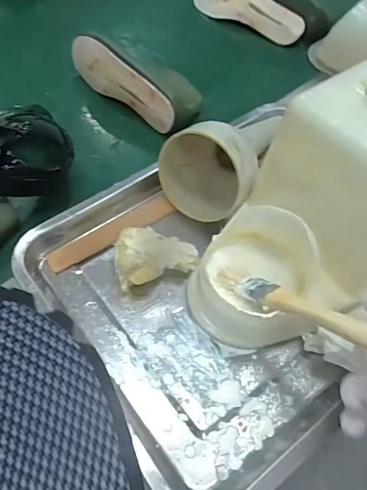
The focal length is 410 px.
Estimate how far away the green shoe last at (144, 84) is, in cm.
60.0
